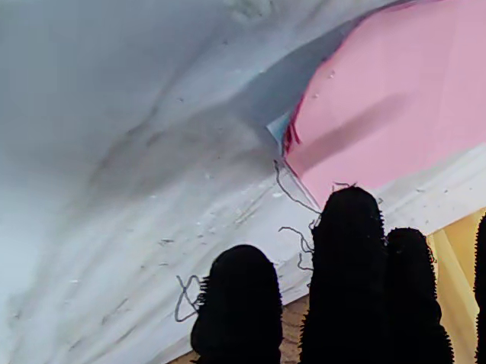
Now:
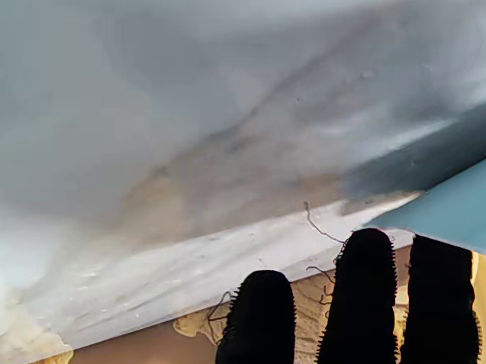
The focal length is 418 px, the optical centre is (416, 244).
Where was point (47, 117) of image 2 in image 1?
[21, 123]
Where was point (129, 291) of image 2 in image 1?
[109, 311]
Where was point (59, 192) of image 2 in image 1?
[35, 187]
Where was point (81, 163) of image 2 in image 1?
[46, 160]
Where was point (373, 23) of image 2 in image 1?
[201, 46]
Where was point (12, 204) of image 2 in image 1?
[4, 199]
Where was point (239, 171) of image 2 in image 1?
[160, 165]
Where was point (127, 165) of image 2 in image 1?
[77, 161]
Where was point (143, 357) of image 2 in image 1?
out of view
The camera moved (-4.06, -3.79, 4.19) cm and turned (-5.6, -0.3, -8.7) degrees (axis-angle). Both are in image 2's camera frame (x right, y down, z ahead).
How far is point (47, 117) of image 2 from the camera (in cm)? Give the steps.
Same point in image 1: (21, 123)
Lens distortion: too large to triangulate
Estimated depth ≈ 6.1 cm
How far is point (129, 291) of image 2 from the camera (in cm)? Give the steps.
Same point in image 1: (109, 311)
Lens distortion: small
With the camera's turn undone = (109, 311) rotated by (5.6, 0.3, 8.7) degrees = (111, 223)
Shift in y = 223 − 291 = -68 px
Pixels from centre = 223 − 244 = -21 px
Depth = (focal length × move down − pixels from centre × move ahead) ÷ shift = (418 × (-3.79) − (-21) × 4.19) ÷ (-68) = (-1584.22 − (-87.99)) ÷ (-68) = -1496.23 ÷ (-68) = 22.0 cm
